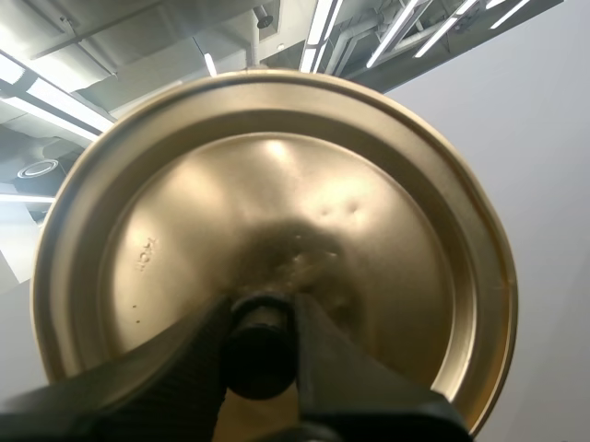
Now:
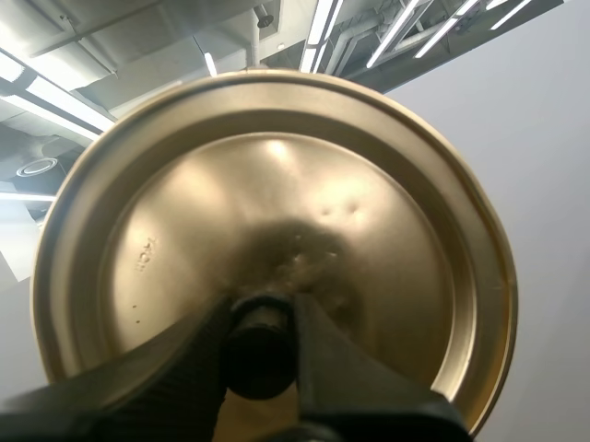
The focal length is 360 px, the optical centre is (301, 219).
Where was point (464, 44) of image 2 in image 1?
[464, 43]
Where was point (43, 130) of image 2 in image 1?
[44, 131]
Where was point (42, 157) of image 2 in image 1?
[43, 159]
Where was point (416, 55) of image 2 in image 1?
[416, 55]
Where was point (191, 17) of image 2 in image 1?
[191, 18]
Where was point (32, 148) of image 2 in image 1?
[33, 150]
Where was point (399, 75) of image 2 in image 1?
[399, 74]
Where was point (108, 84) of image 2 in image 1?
[108, 85]
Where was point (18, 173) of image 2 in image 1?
[19, 175]
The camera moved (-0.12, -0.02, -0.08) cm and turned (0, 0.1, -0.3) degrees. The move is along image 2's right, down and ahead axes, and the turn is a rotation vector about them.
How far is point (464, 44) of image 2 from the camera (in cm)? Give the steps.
In image 1: (464, 43)
Lens distortion: small
Without the rotation = (464, 43) rotated by (0, -0.1, 0.3) degrees = (464, 44)
Parallax in x = 464 − 464 = 0 px, too small to triangulate
Estimated depth ≈ 460.9 cm
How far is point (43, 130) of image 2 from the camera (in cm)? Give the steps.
In image 1: (44, 131)
Lens distortion: small
Without the rotation = (44, 131) rotated by (0, -0.1, 0.3) degrees = (44, 130)
Parallax in x = 44 − 43 = 1 px, too small to triangulate
Estimated depth ≈ 340.8 cm
